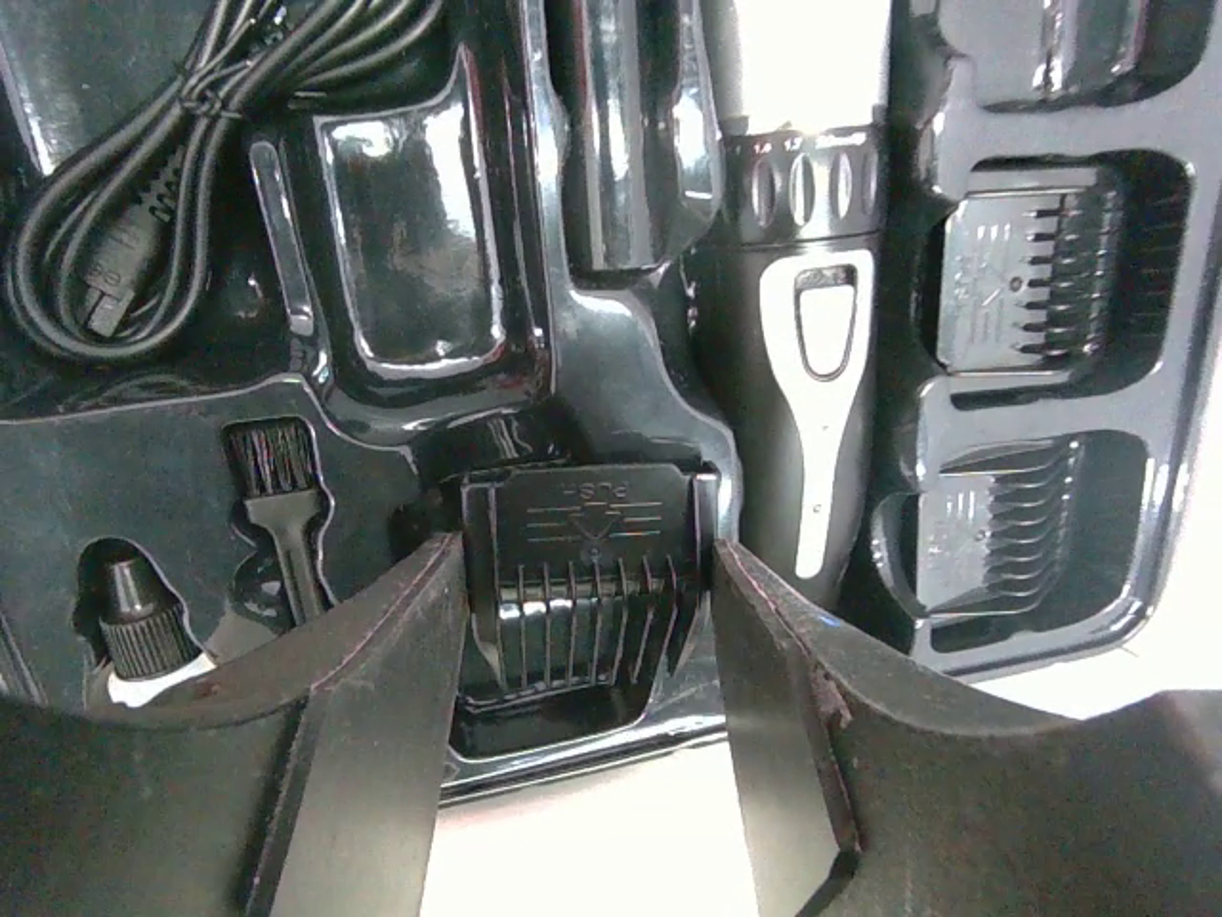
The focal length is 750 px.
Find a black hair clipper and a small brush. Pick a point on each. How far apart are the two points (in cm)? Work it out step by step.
Black hair clipper: at (783, 272), depth ≈ 14.6 cm
Small brush: at (273, 453), depth ≈ 13.4 cm
Difference across the image ≈ 10.1 cm
Depth difference = 14.6 - 13.4 = 1.2 cm
Distance = sqrt(difference across the image^2 + depth difference^2) = sqrt(10.1^2 + 1.2^2) = 10.2 cm
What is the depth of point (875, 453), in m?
0.170
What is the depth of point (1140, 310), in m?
0.167
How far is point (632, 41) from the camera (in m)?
0.128
